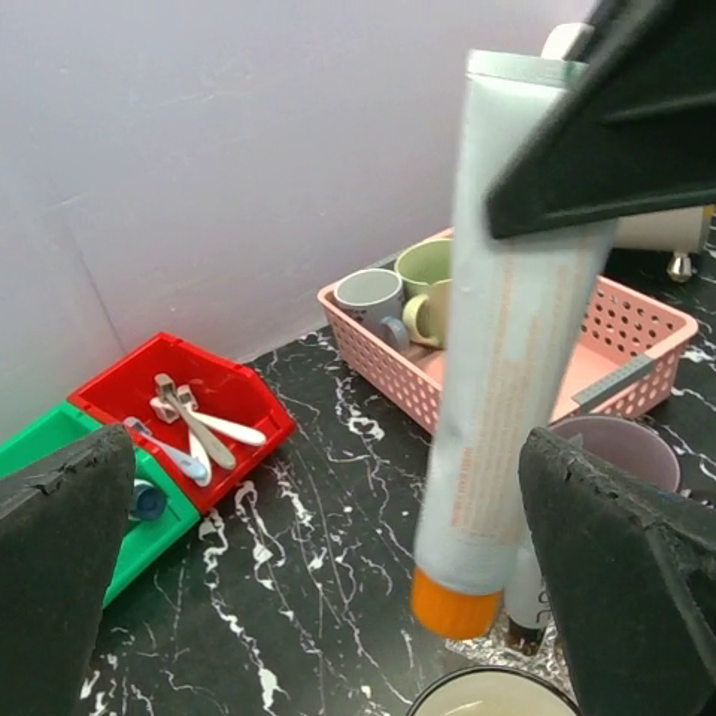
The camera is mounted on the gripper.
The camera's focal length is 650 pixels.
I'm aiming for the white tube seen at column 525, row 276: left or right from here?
Right
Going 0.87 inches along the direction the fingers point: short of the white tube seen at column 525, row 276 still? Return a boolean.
True
